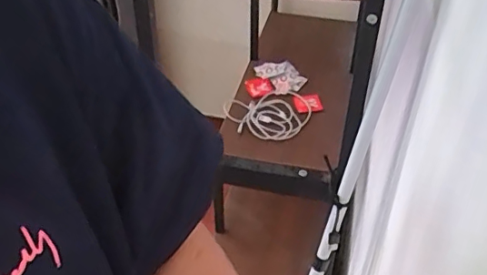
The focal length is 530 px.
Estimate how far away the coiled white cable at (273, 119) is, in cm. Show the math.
Edge pixels: (223, 111), (312, 111)
Physical span: about 21.3 cm
Span in pixels = 312 - 223 = 89 px
Distance from the camera = focal length * physical span / span in pixels = 530 * 21.3 / 89 = 126.8 cm
